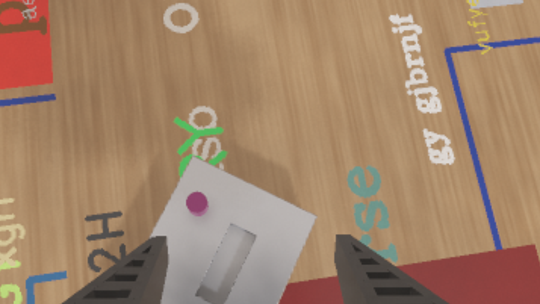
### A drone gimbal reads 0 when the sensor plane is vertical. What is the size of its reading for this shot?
75 deg.

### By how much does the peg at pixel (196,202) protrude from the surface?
0.4 inches.

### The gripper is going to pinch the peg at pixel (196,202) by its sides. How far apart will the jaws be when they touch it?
0.3 inches.

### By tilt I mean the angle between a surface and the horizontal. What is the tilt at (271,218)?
0 deg.

